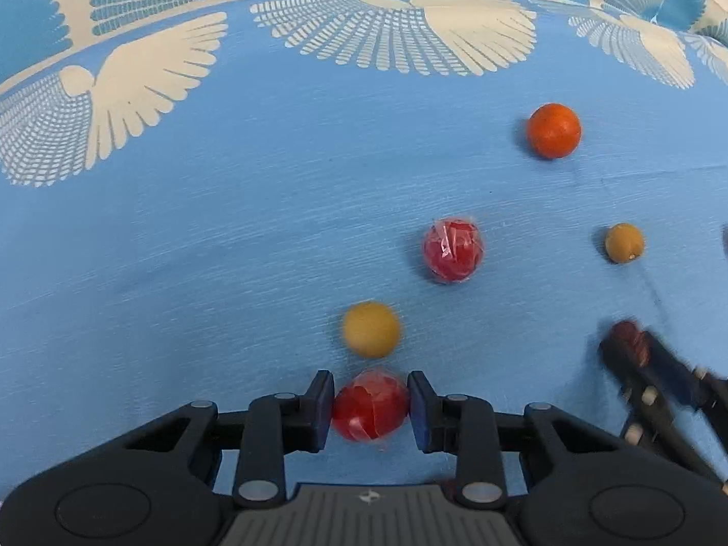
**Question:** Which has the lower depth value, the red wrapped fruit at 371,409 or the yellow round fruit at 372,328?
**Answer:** the red wrapped fruit

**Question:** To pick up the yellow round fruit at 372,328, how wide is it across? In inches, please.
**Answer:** 1.0 inches

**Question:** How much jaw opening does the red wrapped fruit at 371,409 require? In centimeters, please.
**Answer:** 3.1 centimeters

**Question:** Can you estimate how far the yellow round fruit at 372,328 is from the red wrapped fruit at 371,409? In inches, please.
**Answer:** 1.6 inches

